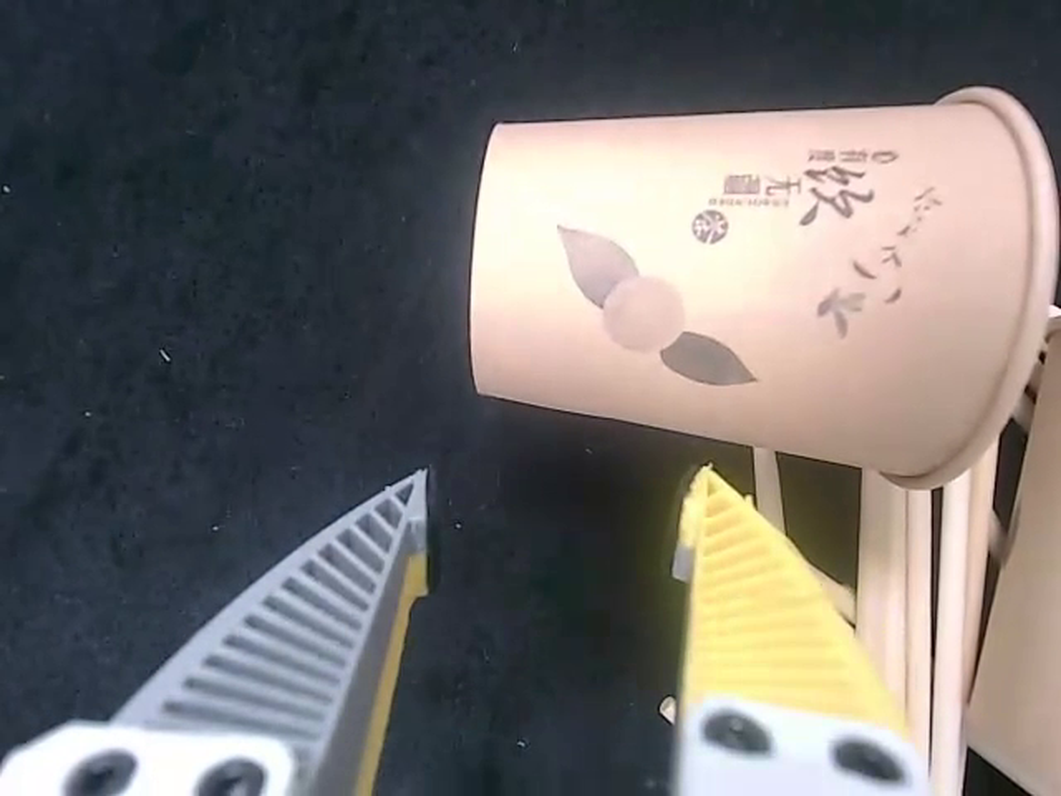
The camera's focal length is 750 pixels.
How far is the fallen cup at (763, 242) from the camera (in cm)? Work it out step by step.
True size ≈ 5.6 cm
Edges: (763, 113), (763, 446)
Size in pixels = 446 - 113 = 333 px
Distance from the camera = focal length · true size / size in pixels = 750 · 5.6 / 333 = 12.6 cm
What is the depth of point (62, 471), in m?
0.17
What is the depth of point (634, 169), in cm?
12.2
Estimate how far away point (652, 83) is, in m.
0.18
